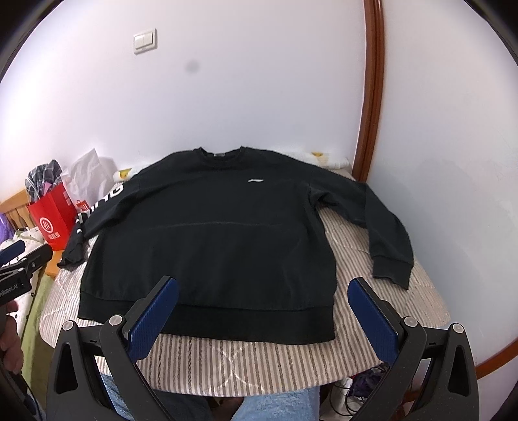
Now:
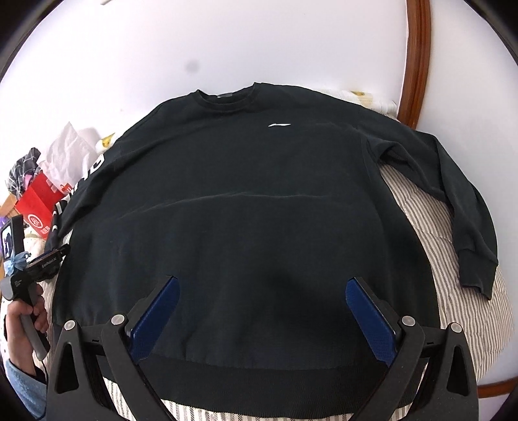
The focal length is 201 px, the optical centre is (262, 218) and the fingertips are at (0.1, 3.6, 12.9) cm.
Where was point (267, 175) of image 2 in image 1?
[243, 212]
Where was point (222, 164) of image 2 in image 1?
[215, 204]
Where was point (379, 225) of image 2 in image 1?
[308, 244]
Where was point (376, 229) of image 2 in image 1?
[305, 246]
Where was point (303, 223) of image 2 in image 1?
[261, 239]
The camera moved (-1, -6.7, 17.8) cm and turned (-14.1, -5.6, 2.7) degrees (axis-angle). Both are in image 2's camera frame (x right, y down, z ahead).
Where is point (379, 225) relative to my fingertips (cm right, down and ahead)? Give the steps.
Match in image 1: (308, 244)
Lens distortion: too large to triangulate
Depth ~ 20.7 cm
Right of the camera ~ 13.7 cm
Down from the camera ~ 0.8 cm
Offset = (right, down, depth) - fingertips = (13.7, 0.8, 20.7) - (0.1, 3.6, 12.9) = (13.6, -2.8, 7.8) cm
Would closing now pinch that exact spot? no
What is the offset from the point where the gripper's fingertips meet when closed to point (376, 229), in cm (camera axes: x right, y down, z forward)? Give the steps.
Match in image 1: (305, 246)
Lens distortion: too large to triangulate
Depth ~ 20.4 cm
Right of the camera ~ 13.0 cm
Down from the camera ~ 1.2 cm
Offset = (right, down, depth) - fingertips = (13.0, 1.2, 20.4) - (0.1, 3.6, 12.9) = (12.9, -2.4, 7.5) cm
Would closing now pinch that exact spot? no
